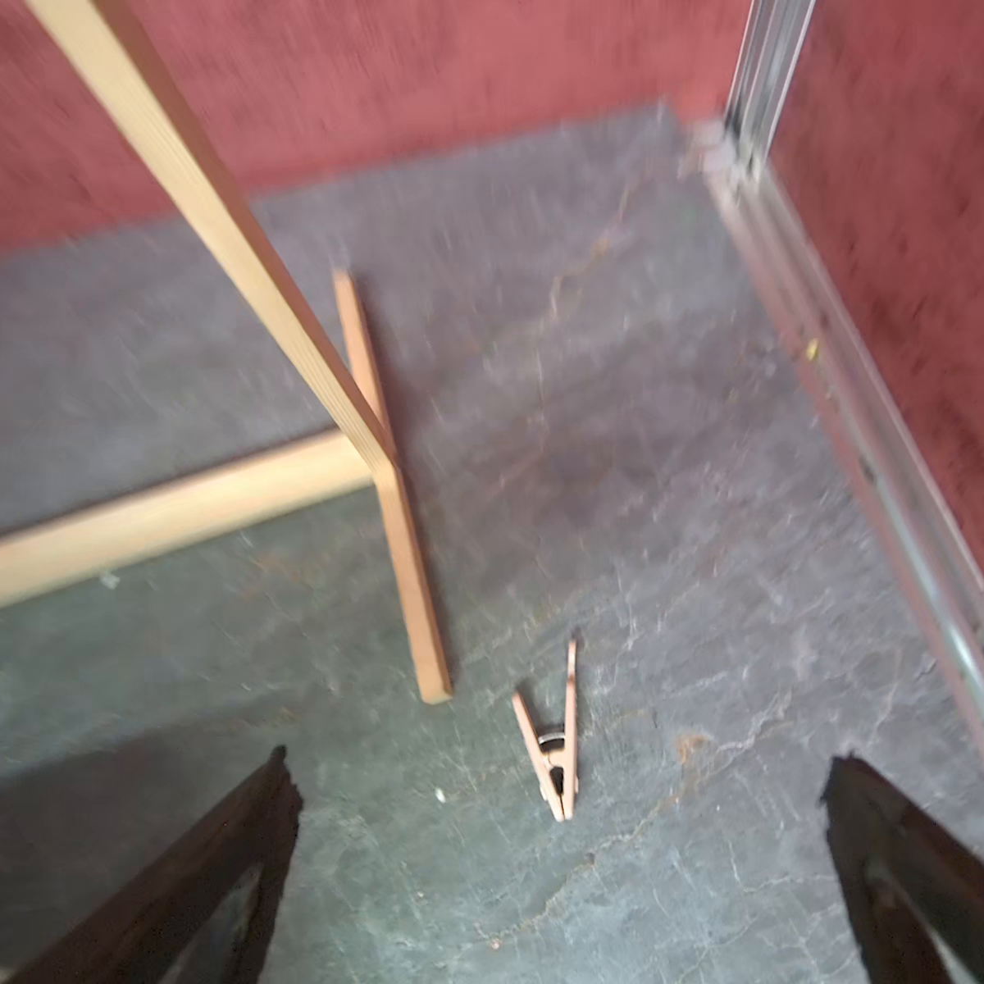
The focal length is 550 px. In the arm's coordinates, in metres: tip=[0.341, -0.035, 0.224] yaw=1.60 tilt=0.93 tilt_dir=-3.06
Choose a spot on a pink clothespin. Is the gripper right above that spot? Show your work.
Pink clothespin: at (558, 748)
Going straight down, the gripper lands at: (583, 783)
Error right in the picture ≈ -0.014 m
Error up in the picture ≈ 0.015 m
Picture right, in the arm's axes = (cos(yaw), sin(yaw)) = (cos(1.60), sin(1.60)) = (-0.029, 1.000)
Picture up, in the arm's axes = (-sin(yaw), cos(yaw)) = (-1.000, -0.029)
Move = error right × picture right + error up × picture up = -0.014 × (-0.029, 1.000) + 0.015 × (-1.000, -0.029) = (-0.015, -0.014) m
Target = tip + move = (0.341, -0.035) + (-0.015, -0.014) = (0.326, -0.049) m
Distance to move = √((-0.015)² + (-0.014)²) = 0.021 m
Lined up (within 0.02 m)? 0.021 ≥ 0.02, so no
